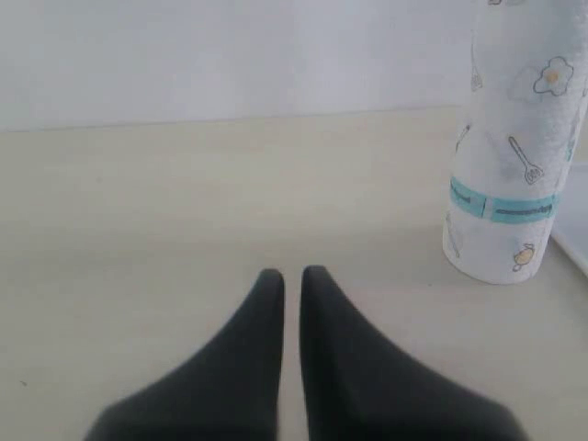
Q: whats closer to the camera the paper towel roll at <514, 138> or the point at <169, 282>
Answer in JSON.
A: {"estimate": "paper towel roll at <514, 138>"}
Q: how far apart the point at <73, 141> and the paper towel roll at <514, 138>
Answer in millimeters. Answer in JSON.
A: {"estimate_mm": 566}
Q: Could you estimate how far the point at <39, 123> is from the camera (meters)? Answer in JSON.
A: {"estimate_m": 0.670}
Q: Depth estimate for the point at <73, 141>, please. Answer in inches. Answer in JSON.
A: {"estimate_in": 25.2}
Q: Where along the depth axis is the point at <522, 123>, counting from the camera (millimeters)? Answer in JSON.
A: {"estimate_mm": 301}
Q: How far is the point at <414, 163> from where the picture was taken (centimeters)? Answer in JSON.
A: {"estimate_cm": 54.5}
